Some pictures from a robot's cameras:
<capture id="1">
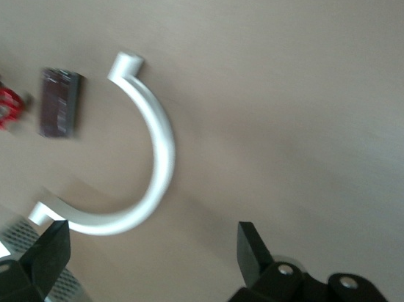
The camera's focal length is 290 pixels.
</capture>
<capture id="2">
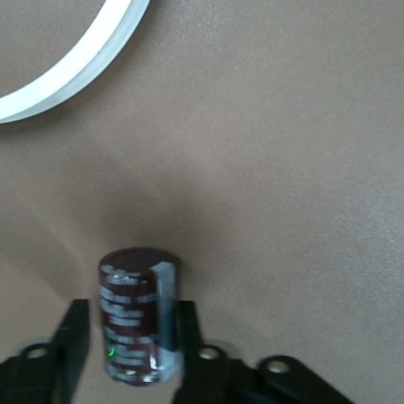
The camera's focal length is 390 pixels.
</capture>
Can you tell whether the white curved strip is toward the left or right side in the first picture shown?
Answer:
left
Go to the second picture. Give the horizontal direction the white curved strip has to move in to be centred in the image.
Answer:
right
